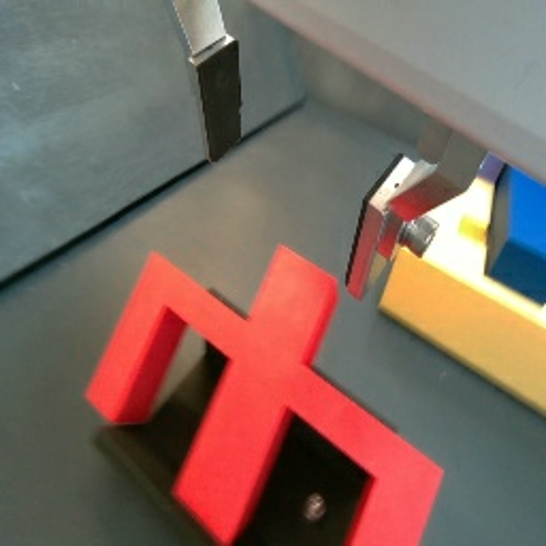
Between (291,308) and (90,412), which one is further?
(90,412)

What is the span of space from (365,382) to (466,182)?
16.9 cm

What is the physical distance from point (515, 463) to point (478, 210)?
0.541ft

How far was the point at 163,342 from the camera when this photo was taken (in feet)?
0.60

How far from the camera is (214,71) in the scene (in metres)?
0.15

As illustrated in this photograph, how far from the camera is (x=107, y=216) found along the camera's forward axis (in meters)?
0.30

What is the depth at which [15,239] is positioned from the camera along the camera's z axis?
0.25 meters

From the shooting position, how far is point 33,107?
0.27 m

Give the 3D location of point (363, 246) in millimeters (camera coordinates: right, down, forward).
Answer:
(37, -7, 126)

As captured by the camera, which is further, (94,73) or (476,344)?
(94,73)

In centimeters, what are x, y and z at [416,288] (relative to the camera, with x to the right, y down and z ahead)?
(11.7, 1.0, 25.8)

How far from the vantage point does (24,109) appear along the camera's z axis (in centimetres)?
27.0

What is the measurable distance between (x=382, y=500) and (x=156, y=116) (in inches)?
13.30

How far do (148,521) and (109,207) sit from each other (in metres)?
0.21

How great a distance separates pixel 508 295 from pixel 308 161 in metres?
0.27

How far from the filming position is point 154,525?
0.17 m

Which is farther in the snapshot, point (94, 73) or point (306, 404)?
point (94, 73)

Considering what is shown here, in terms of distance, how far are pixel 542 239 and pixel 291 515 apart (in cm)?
21.6

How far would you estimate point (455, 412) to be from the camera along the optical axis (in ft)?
0.77

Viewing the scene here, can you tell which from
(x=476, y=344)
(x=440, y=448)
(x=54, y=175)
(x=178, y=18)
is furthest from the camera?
(x=54, y=175)

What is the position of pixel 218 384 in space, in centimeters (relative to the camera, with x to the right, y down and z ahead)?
(-3.1, 5.4, 21.4)

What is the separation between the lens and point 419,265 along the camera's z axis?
9.84 inches

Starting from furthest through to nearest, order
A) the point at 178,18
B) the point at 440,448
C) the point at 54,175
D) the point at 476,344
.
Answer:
the point at 54,175 → the point at 476,344 → the point at 440,448 → the point at 178,18
